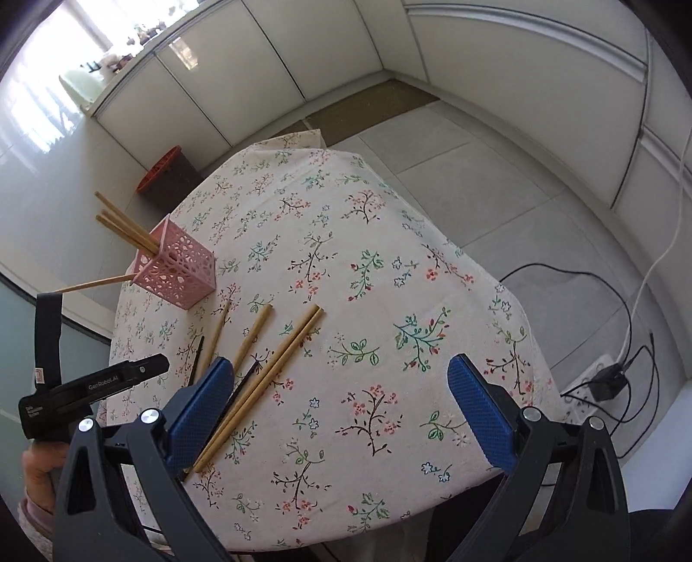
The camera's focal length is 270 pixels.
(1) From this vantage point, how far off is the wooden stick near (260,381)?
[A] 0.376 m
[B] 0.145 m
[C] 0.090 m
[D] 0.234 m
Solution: D
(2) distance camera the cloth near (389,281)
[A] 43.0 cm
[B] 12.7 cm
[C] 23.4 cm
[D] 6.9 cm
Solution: C
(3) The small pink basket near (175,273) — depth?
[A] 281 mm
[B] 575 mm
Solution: A
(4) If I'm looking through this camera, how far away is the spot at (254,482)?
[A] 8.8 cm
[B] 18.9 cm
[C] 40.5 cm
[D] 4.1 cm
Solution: B
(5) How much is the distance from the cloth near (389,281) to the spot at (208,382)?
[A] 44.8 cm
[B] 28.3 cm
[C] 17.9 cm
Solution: C
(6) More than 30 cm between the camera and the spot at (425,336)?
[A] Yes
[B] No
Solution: B
